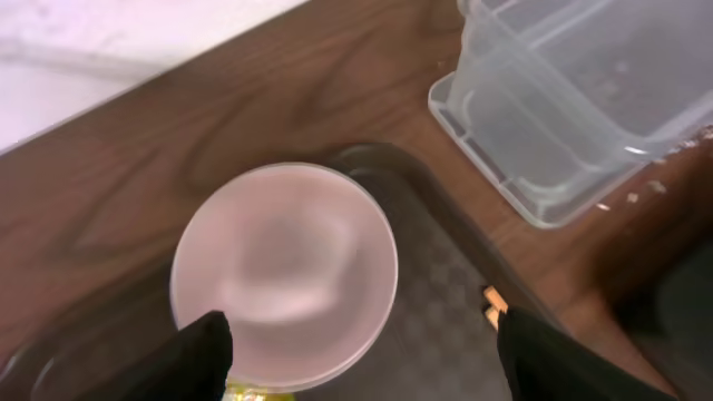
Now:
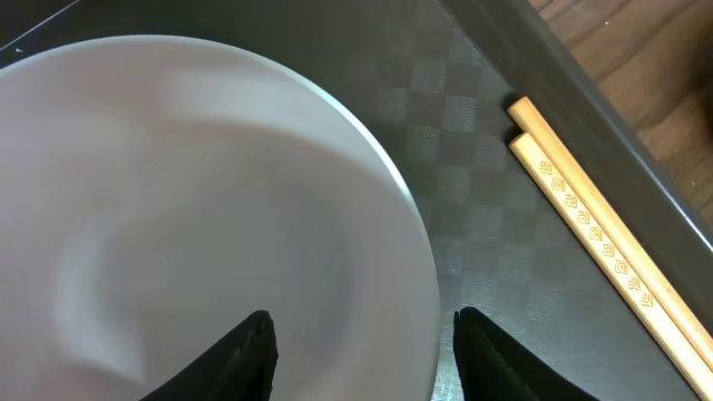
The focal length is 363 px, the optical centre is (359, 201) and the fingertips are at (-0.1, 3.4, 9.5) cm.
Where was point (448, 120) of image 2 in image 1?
[450, 298]
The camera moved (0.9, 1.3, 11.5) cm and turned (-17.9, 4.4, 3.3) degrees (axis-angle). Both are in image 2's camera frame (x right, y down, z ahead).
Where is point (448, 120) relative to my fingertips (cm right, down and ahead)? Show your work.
Same point in image 1: (450, 298)
Lens distortion: small
Corrected for the turn = (450, 298) rotated by (17.9, -4.4, -3.3) degrees = (420, 177)
Disparity in y = 177 - 120 = 57 px
Pixels from centre = 177 - 201 = -24 px
Depth = (focal length × move down - pixels from centre × move ahead) / disparity = (363 × 1.3 - (-24) × 11.5) / 57 = (471.9 - (-276)) / 57 = 747.9 / 57 = 13.1 cm
Right of the camera = (x - centre x) × depth / focal length = (448 - 359) × 13.1 / 363 = 3.2 cm
Down from the camera = (y - centre y) × depth / focal length = (120 - 201) × 13.1 / 363 = -2.9 cm
From the fingertips = (right, down, depth) - fingertips = (3.2, -2.9, 13.1) - (-0.1, 3.4, 9.5) = (3.3, -6.3, 3.6) cm
Would closing now pinch that exact spot? no
